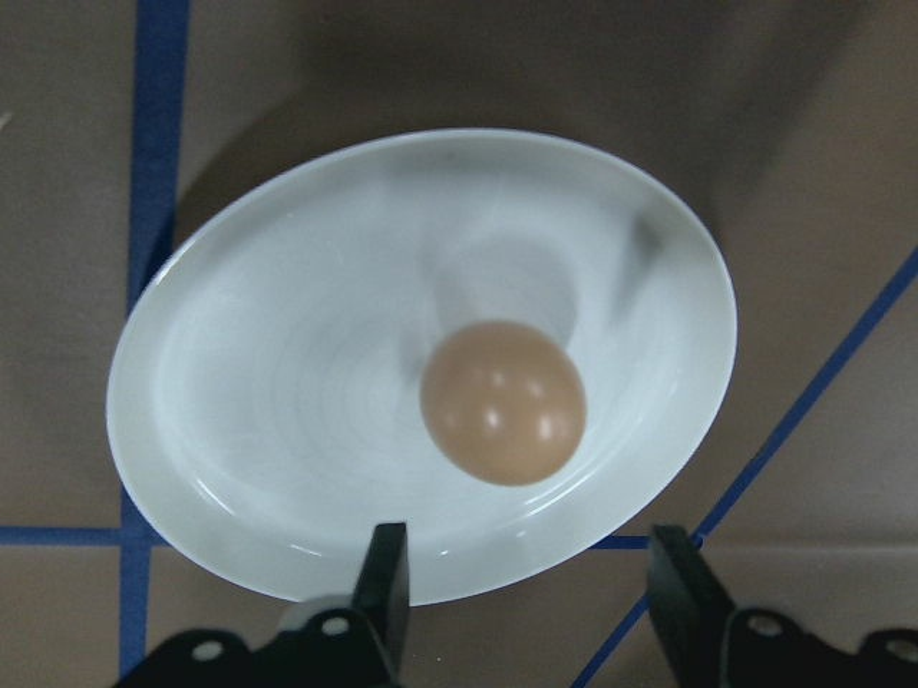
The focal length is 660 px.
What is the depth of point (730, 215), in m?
0.199
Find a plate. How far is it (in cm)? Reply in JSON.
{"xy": [268, 437], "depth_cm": 20.8}
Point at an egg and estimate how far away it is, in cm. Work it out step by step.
Pixel: (502, 393)
Opposite edges: (449, 456), (558, 347)
Apparent size = sqrt((558 - 449)^2 + (456 - 347)^2) = 154 px
Real size: about 4.2 cm
Depth = focal length * real size / apparent size = 660 * 4.2 / 154 = 18.0 cm
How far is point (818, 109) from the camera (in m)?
0.183
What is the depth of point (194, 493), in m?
0.211
